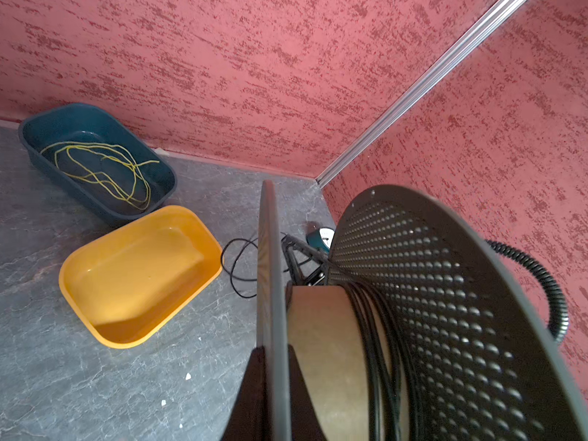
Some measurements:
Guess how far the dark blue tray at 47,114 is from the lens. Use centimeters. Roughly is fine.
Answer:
40 centimeters
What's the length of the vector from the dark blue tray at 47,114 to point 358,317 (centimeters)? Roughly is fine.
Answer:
59 centimeters
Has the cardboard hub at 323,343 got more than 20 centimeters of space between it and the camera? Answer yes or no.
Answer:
No
